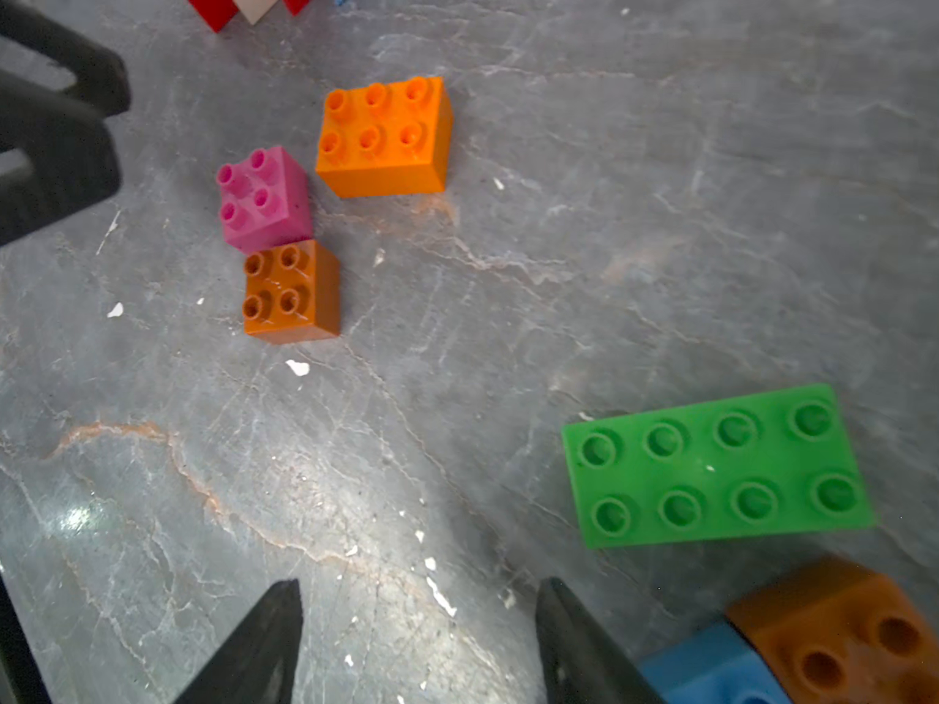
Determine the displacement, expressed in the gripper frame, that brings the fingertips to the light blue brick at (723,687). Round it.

right by 7 centimetres, down by 2 centimetres, back by 1 centimetre

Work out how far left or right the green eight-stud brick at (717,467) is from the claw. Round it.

right by 8 centimetres

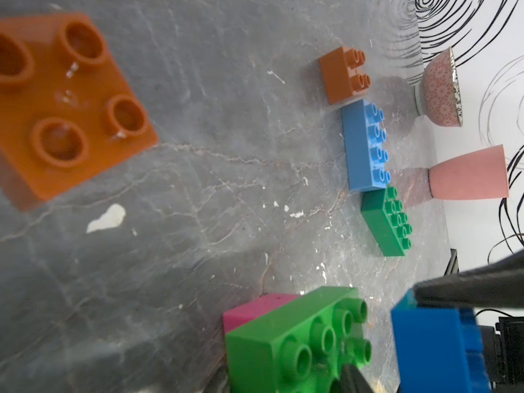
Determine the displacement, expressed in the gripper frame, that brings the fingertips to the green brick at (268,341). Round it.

left by 0 centimetres, up by 2 centimetres, back by 1 centimetre

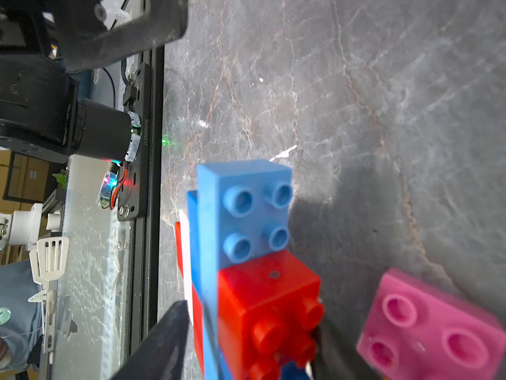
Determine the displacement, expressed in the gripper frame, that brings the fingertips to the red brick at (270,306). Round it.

right by 1 centimetre, up by 3 centimetres, back by 2 centimetres

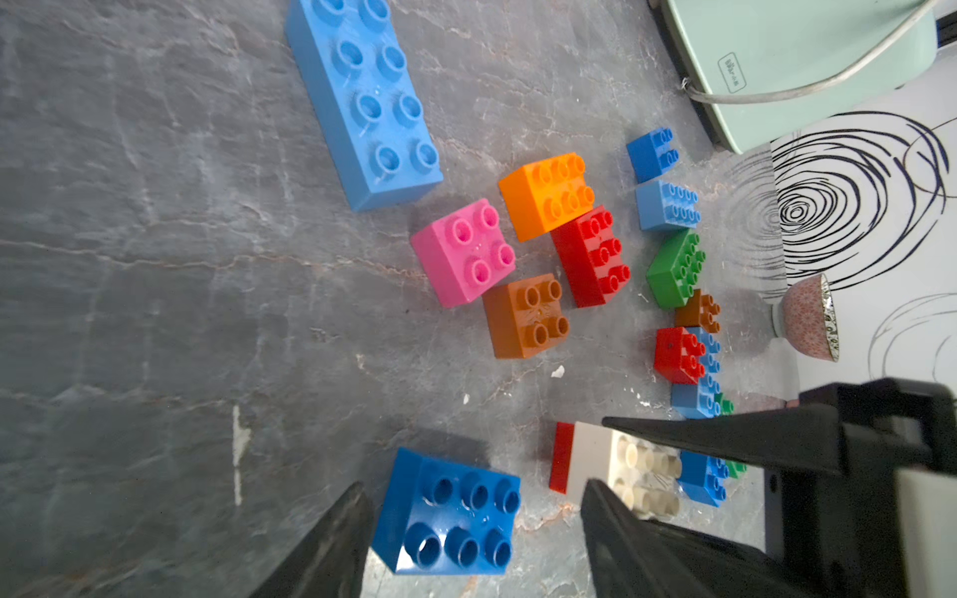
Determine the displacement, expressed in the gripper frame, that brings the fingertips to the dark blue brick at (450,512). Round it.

left by 1 centimetre, down by 2 centimetres, forward by 1 centimetre

